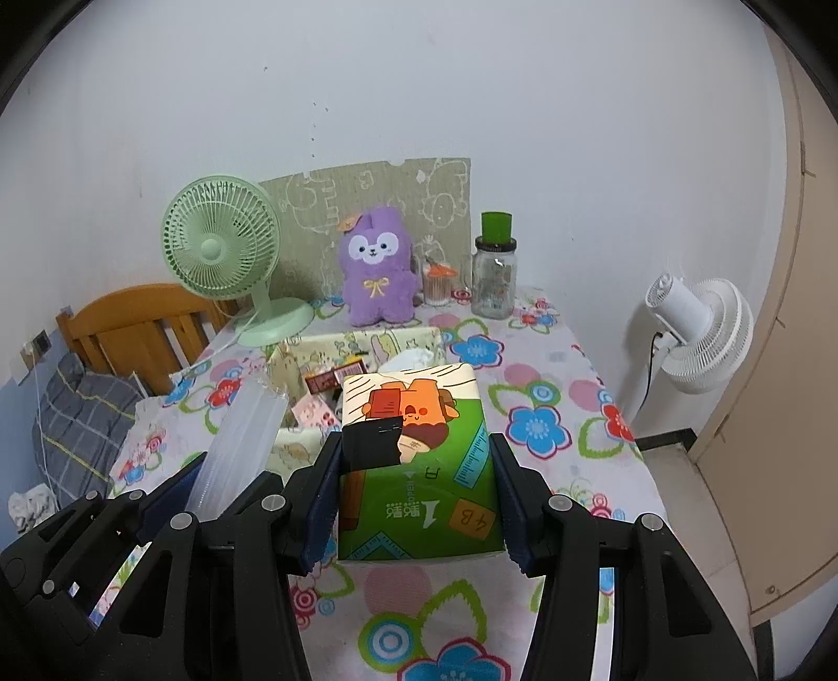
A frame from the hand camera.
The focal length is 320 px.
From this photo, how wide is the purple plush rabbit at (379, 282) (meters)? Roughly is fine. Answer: Looks like 0.12 meters.
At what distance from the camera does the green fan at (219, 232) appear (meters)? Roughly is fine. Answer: About 0.39 meters.
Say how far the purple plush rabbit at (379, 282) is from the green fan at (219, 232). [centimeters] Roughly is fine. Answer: Roughly 29 centimeters.
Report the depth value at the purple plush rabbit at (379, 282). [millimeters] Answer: Maybe 550 millimeters.
